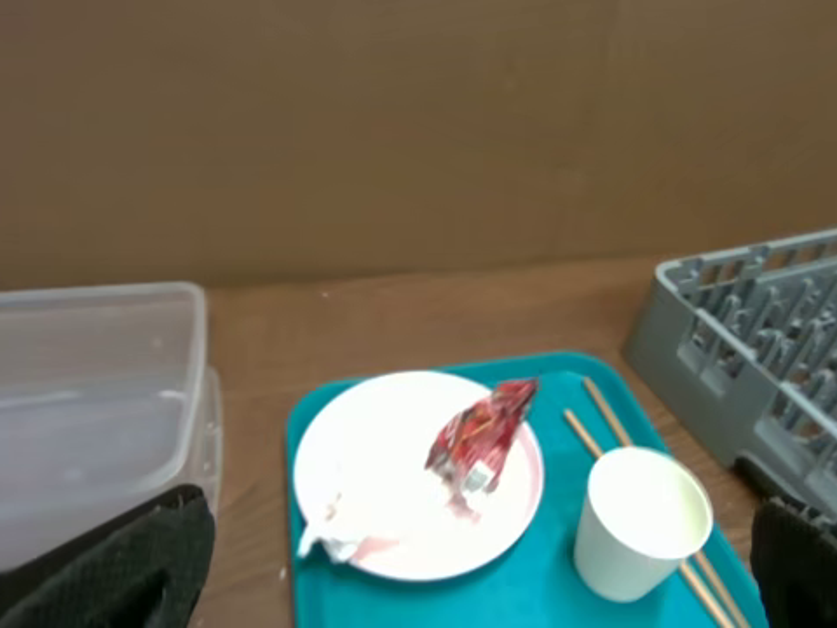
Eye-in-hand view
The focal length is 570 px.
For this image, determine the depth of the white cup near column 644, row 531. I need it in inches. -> Approximately 13.9 inches
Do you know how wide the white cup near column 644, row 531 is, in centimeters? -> Approximately 9.9 centimeters
